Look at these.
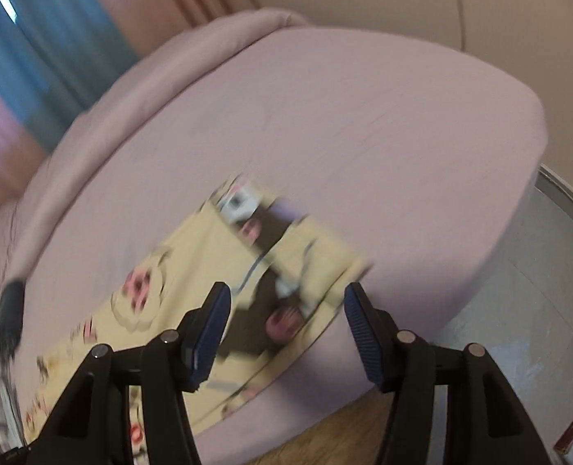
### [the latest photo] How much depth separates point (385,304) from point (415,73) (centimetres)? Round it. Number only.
10

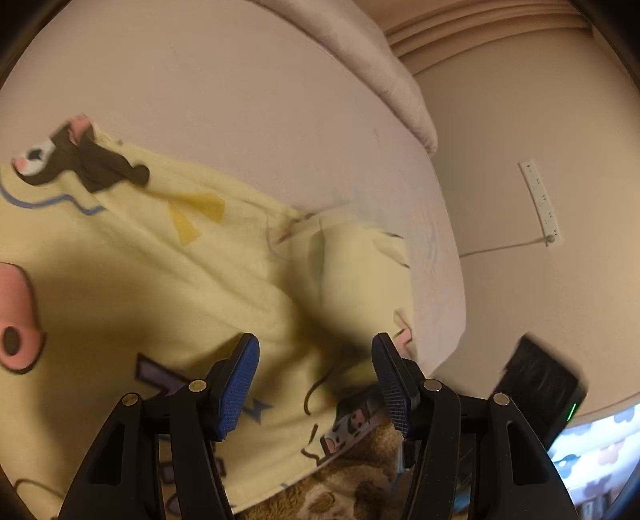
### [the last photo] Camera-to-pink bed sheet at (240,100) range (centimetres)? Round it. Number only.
19

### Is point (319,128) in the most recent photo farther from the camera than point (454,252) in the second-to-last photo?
Yes

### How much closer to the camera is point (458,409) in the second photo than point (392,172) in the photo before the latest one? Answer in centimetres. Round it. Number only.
13

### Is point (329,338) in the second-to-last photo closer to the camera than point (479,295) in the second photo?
Yes

